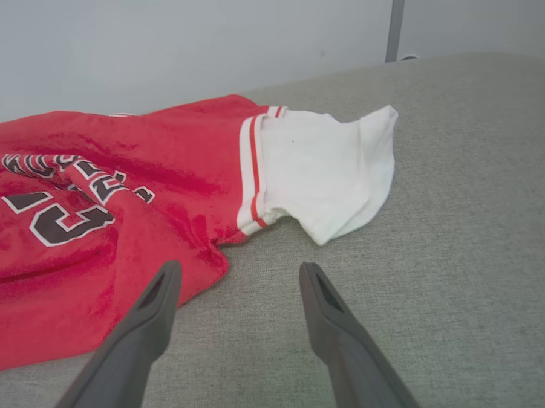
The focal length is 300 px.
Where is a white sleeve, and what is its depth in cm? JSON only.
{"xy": [329, 161], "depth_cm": 20.7}
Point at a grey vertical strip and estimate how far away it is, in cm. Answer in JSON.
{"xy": [396, 17], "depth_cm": 43.9}
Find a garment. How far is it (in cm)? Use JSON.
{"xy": [108, 195], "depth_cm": 19.8}
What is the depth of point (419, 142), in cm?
22.8
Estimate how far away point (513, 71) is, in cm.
27.1
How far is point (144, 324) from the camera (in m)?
0.08
